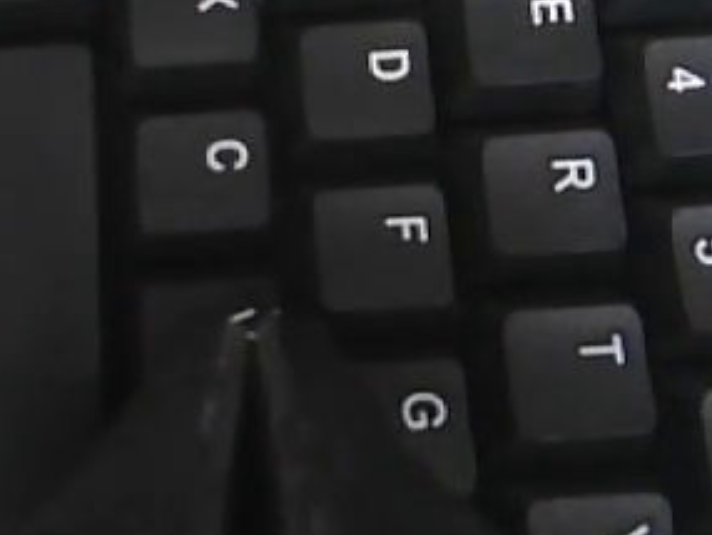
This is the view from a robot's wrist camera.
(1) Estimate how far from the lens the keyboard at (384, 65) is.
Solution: 5.4 inches
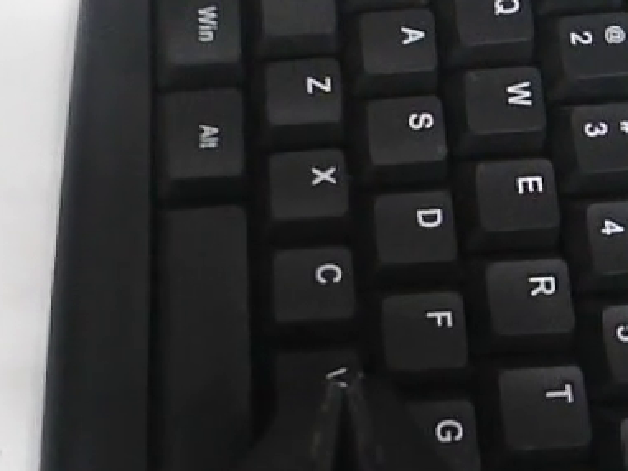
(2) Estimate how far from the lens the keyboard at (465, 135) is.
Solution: 6.0 inches
